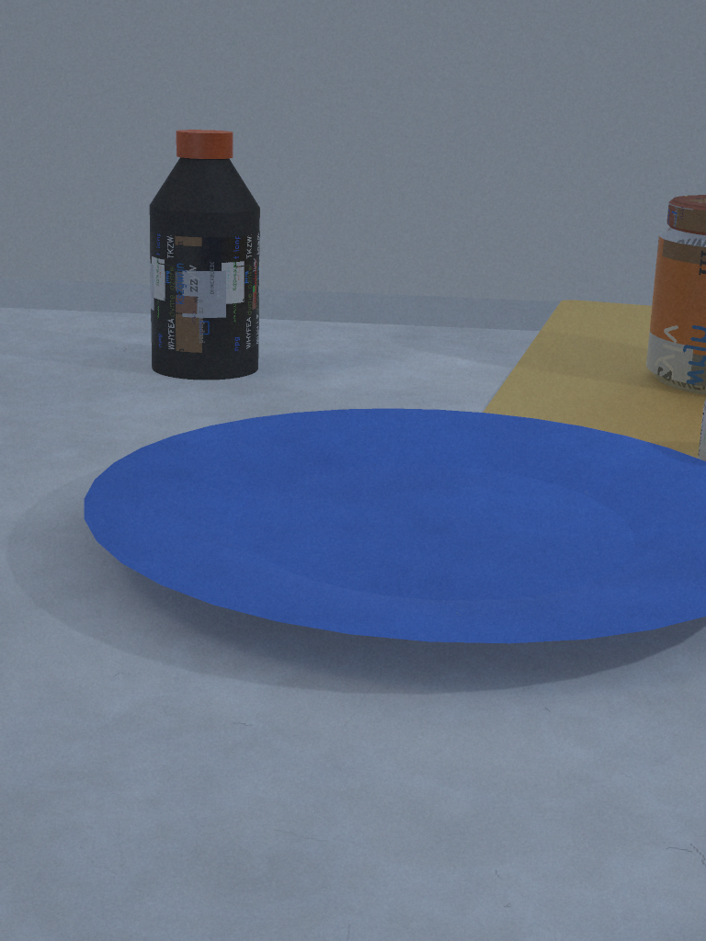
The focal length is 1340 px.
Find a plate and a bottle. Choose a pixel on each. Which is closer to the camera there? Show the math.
Plate: at (415, 524), depth ≈ 49.2 cm
Bottle: at (204, 265), depth ≈ 69.8 cm
Comparison: 49.2 < 69.8
Closer: plate
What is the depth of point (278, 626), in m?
0.414
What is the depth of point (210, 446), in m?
0.551
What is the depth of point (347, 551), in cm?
46.3
